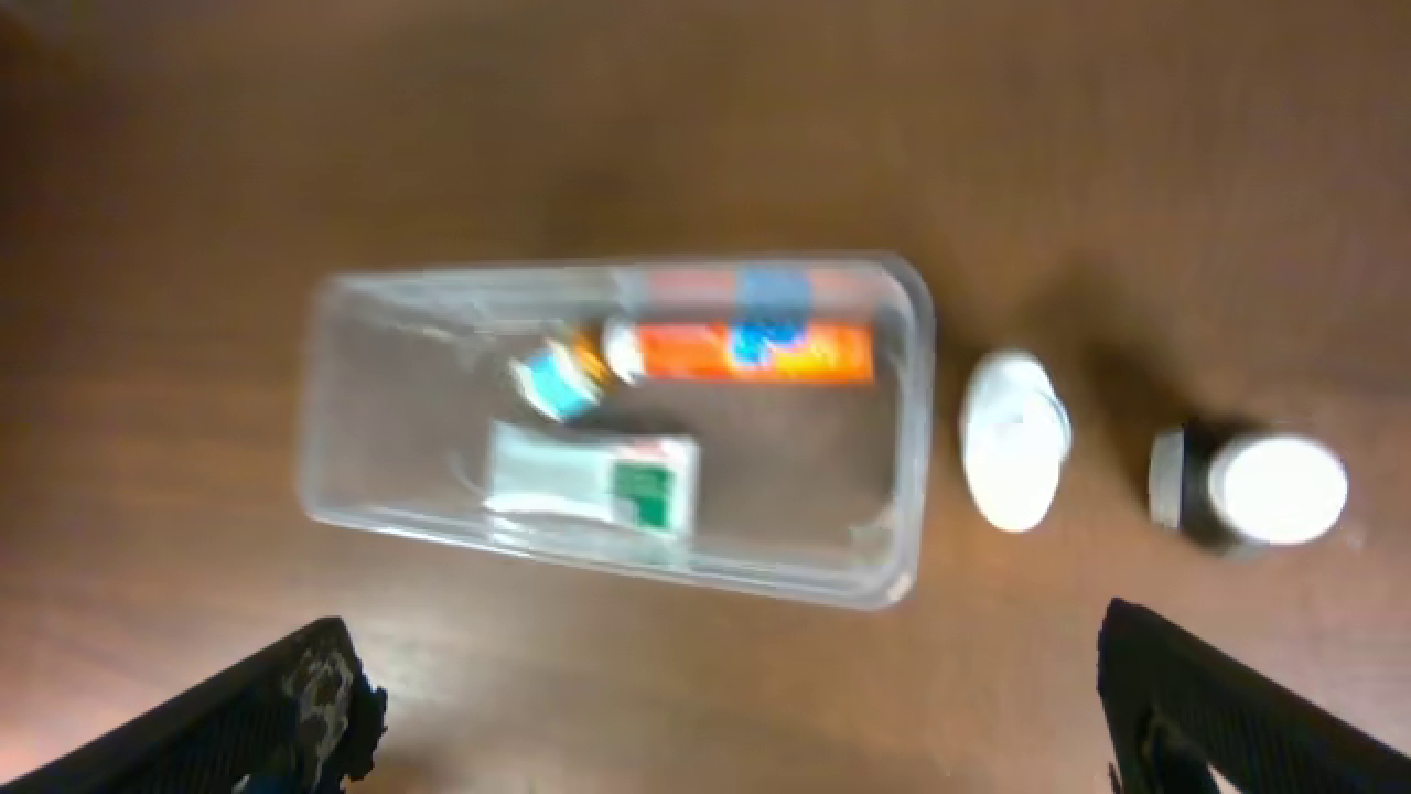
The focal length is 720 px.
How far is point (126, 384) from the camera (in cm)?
61.1
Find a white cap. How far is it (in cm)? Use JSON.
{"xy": [1248, 490], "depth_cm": 21.2}
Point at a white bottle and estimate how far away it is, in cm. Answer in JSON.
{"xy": [1015, 437], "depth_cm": 23.2}
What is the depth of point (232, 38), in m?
0.597
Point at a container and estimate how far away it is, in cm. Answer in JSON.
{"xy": [397, 431], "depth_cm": 48.7}
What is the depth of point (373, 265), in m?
0.509
